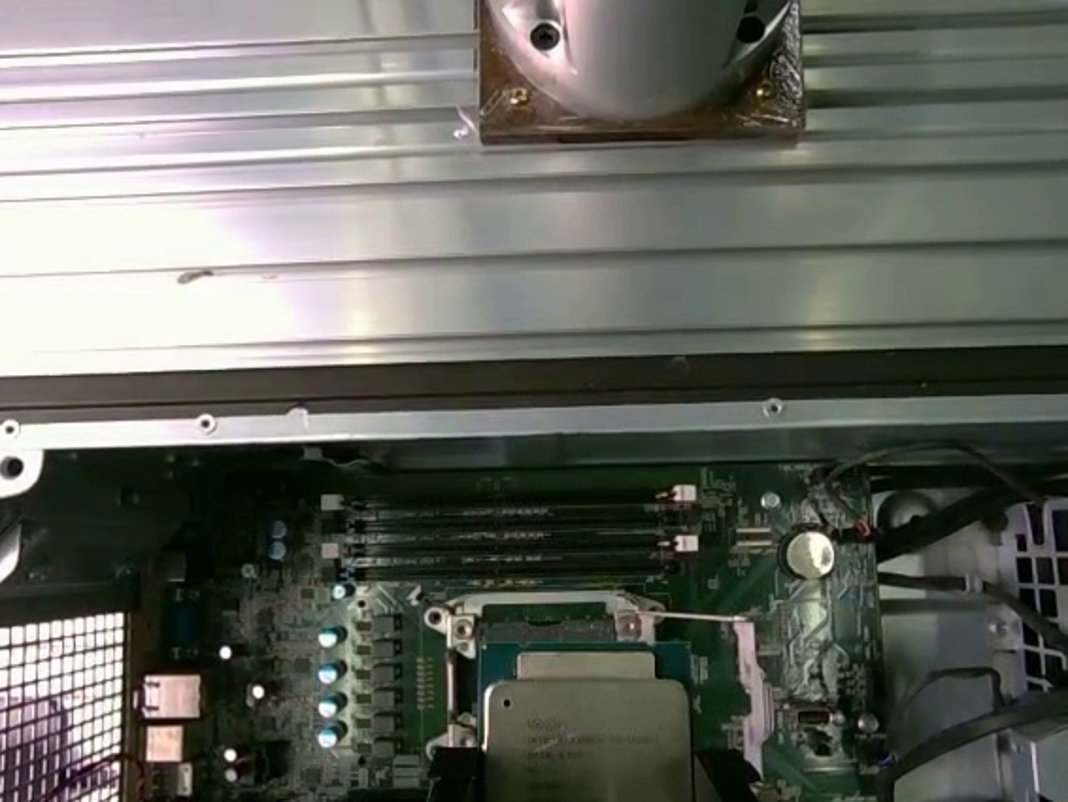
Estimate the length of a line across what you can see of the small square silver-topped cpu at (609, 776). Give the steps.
Actual size ≈ 3.9 cm
Endpoints: (487, 776), (689, 776)
Size in the image = 689 − 487 = 202 px
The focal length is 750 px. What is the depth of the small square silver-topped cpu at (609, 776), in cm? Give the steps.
Distance from the camera = focal length × actual size / size in the image = 750 × 3.9 / 202 = 14.5 cm
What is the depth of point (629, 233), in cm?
35.9
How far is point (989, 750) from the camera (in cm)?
32.2
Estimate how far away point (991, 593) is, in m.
0.325
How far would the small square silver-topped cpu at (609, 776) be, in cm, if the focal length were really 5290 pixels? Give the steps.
Distance from the camera = focal length × actual size / size in the image = 5290 × 3.9 / 202 = 102.1 cm
